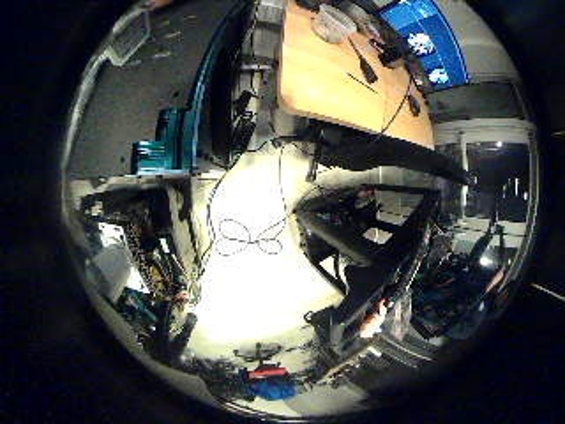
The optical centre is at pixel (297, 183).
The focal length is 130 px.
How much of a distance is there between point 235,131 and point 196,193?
55.6 cm

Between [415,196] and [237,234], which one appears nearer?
[237,234]

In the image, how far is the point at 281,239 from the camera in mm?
1181

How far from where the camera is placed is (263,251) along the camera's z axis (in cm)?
111.1

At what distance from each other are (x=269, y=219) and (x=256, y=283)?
729mm

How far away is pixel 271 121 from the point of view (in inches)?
43.07

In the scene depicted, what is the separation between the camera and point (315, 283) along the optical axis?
142.2 cm

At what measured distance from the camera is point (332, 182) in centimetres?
143.4

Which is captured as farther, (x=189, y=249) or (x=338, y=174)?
(x=338, y=174)

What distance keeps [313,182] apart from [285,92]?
1122mm

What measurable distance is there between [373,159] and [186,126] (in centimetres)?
56.9

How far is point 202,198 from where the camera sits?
0.87 meters

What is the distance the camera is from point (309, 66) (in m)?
0.24

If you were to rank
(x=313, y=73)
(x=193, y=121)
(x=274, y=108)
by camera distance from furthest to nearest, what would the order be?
1. (x=274, y=108)
2. (x=313, y=73)
3. (x=193, y=121)

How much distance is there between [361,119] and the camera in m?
0.32

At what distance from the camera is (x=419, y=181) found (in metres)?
1.44

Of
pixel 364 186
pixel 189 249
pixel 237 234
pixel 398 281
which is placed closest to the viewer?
pixel 398 281

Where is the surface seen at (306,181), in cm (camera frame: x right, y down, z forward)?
(5.0, 2.2, 122.4)

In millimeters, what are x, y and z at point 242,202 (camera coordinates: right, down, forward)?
(-468, 189, 1008)

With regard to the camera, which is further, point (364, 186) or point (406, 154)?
point (364, 186)

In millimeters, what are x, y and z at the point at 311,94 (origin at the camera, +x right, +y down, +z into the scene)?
(22, -174, 247)

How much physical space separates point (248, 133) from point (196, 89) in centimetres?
82.9

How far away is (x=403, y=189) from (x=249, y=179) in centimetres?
132.0
